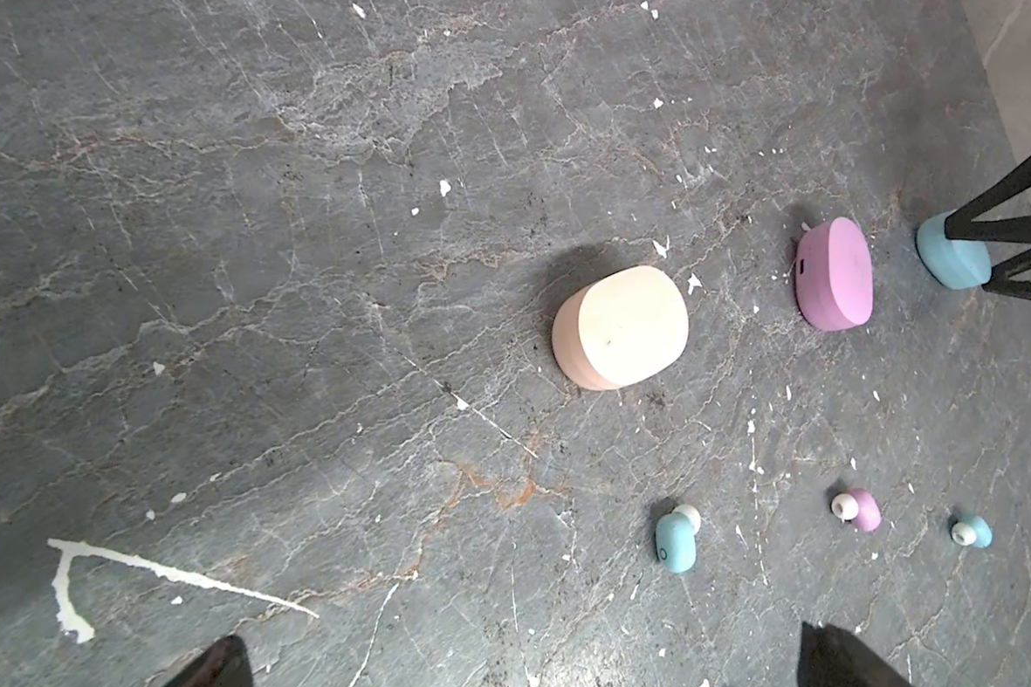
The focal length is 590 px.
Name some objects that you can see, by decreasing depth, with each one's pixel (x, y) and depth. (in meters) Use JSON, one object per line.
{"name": "pink rounded block", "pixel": [833, 268], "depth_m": 0.316}
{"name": "beige rounded block", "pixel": [626, 326], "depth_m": 0.226}

